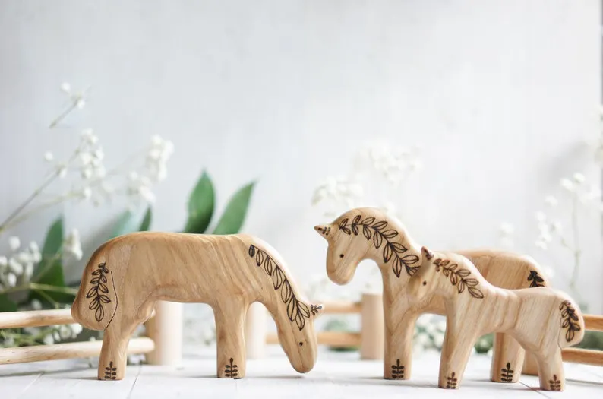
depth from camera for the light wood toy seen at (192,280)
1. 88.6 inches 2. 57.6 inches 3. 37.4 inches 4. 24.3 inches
4.

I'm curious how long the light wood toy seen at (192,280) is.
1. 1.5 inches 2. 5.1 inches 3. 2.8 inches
2.

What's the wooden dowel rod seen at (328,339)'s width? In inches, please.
0.4 inches

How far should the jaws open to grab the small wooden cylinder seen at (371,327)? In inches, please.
0.6 inches

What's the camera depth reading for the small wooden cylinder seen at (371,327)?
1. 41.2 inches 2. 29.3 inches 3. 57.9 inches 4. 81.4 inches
2.

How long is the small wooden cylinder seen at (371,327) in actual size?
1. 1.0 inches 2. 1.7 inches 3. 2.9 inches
2.

